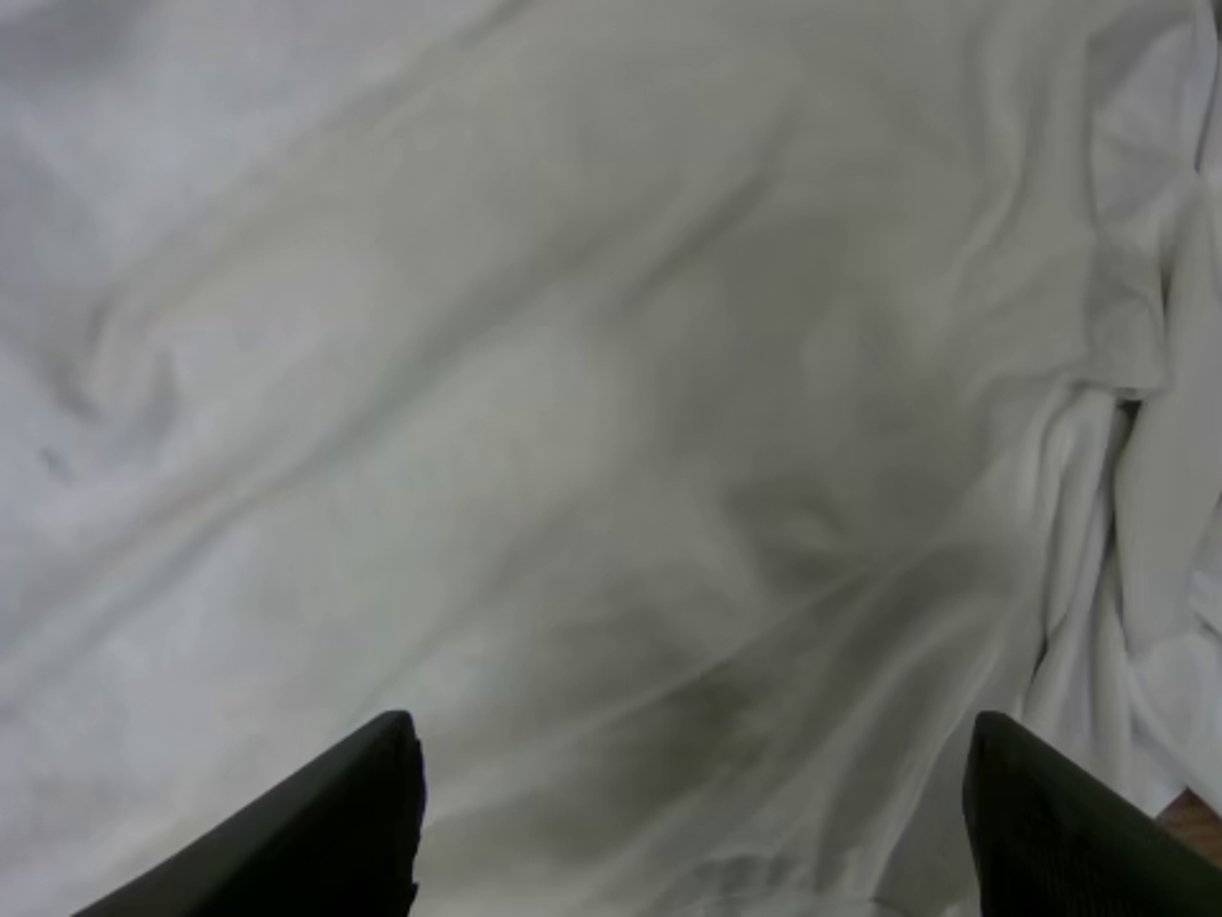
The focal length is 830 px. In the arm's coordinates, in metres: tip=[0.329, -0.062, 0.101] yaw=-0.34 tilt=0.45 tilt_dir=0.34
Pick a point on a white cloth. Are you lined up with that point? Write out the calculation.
White cloth: pixel (675, 385)
Going straight down, the gripper lands at: (530, 518)
Offset right in the picture ≈ 0.038 m
Offset up in the picture ≈ 0.031 m
Picture right, in the arm's axes = (cos(yaw), sin(yaw)) = (cos(-0.34), sin(-0.34)) = (0.943, -0.333)
Picture up, in the arm's axes = (-sin(yaw), cos(yaw)) = (0.333, 0.943)
Move = offset right * picture right + offset up * picture up = 0.038 * (0.943, -0.333) + 0.031 * (0.333, 0.943) = (0.046, 0.017) m
New position = tip + move = (0.329, -0.062) + (0.046, 0.017) = (0.375, -0.045) m
Distance to move = sqrt(0.046^2 + 0.017^2) = 0.049 m
Lined up (within 0.02 m)? 0.049 >= 0.02, so no
